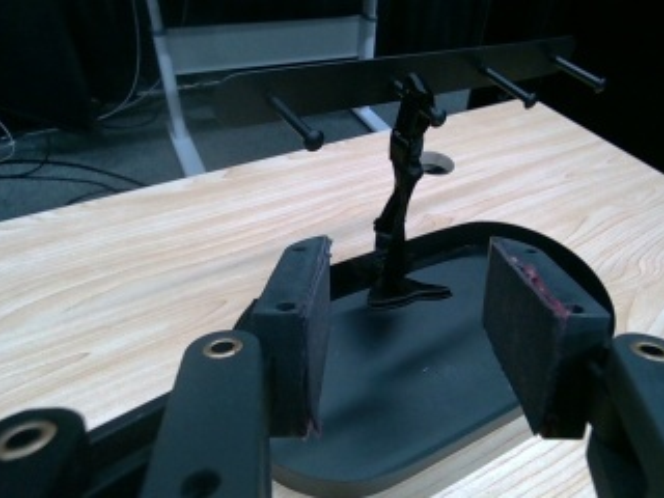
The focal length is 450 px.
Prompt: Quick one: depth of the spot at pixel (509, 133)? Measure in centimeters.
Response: 56.8 centimeters

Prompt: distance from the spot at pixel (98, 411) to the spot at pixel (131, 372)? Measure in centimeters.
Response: 3.0 centimeters

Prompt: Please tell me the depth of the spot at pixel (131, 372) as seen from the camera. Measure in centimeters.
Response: 31.2 centimeters

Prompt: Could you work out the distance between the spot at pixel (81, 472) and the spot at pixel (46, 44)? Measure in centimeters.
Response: 158.7 centimeters

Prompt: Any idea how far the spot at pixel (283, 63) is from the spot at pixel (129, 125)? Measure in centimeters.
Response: 63.3 centimeters

